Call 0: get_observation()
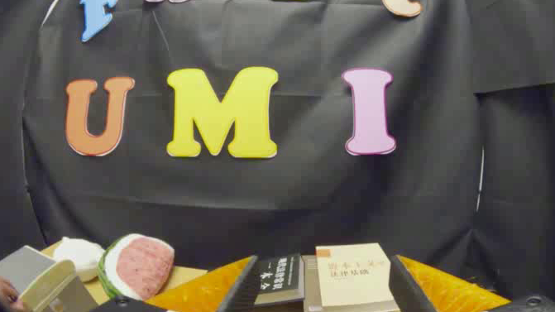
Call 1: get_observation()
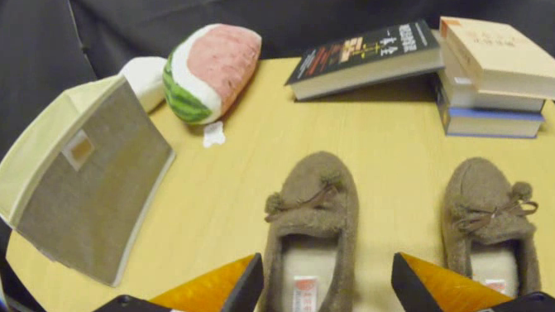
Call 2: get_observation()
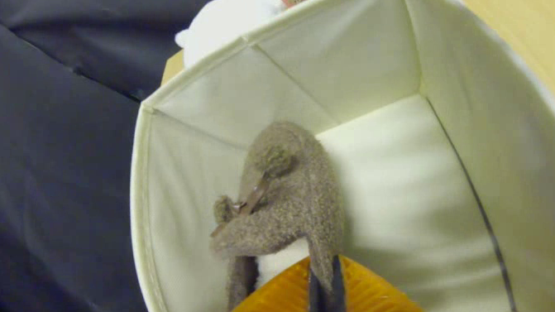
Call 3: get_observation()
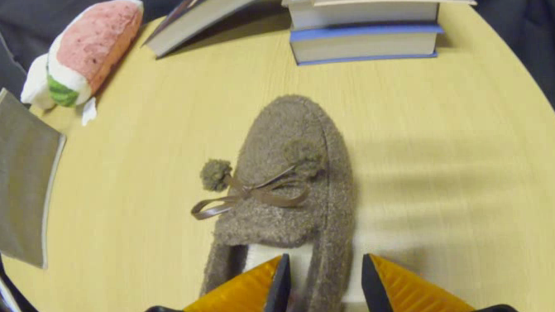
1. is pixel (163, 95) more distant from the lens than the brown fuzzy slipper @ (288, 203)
yes
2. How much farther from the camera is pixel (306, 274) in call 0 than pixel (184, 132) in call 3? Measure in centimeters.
28.7
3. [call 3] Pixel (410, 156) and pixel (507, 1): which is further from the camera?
pixel (507, 1)
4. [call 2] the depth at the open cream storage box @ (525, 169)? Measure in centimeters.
7.5
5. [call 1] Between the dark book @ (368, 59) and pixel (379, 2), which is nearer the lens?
dark book @ (368, 59)
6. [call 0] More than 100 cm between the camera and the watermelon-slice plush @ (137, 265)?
no
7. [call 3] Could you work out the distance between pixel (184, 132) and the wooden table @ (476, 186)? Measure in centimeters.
27.7
